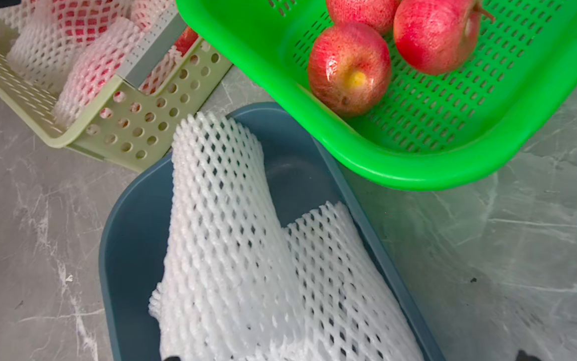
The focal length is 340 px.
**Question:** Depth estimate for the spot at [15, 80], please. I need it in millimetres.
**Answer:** Estimated at 376mm.

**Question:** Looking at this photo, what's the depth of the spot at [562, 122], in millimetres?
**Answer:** It's about 205mm away.

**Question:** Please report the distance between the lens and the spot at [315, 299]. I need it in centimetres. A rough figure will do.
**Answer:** 19cm or so.

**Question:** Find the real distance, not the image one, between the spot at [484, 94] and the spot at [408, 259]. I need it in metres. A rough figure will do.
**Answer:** approx 0.13m

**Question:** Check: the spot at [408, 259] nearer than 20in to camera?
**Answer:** Yes.

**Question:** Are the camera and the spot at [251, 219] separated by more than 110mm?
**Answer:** Yes.

